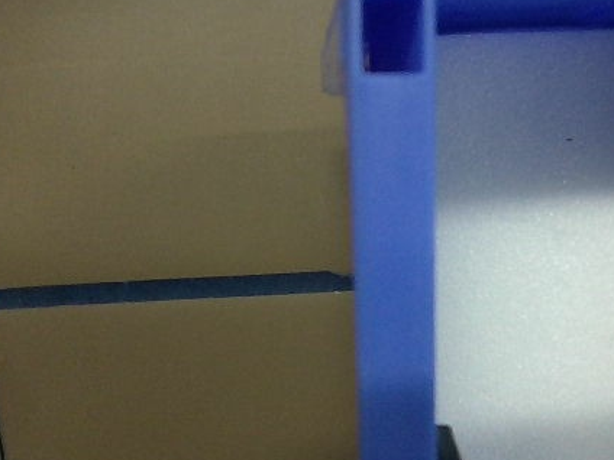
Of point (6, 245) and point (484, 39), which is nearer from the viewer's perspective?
point (484, 39)

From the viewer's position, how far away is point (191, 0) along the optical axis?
28.2 centimetres

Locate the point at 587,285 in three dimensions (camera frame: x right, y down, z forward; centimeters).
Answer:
(8.3, 1.7, 19.3)

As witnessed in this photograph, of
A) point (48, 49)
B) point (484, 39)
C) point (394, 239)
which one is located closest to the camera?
point (394, 239)

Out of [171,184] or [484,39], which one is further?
[171,184]

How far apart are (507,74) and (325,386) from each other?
176 mm

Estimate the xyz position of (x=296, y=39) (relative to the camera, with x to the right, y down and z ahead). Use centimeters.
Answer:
(-0.4, -8.0, 28.2)

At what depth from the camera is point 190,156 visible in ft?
0.963

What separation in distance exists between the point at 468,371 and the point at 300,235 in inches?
4.65

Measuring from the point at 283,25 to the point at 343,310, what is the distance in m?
0.126

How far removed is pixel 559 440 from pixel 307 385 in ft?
0.437

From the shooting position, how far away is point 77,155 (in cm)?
29.6

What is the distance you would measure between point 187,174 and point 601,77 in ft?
0.576

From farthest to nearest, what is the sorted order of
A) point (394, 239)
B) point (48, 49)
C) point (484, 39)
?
point (48, 49)
point (484, 39)
point (394, 239)

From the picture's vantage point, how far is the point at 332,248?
0.298m

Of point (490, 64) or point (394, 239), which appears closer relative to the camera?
point (394, 239)

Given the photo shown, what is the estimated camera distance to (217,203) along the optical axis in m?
0.297

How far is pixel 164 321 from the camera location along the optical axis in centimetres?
30.7

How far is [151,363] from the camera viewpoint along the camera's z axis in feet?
1.021

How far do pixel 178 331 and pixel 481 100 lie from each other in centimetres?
18.1

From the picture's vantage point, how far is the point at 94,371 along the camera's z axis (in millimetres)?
312

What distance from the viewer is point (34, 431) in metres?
0.320

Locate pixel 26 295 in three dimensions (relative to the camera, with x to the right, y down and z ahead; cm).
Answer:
(-12.4, 2.9, 30.9)
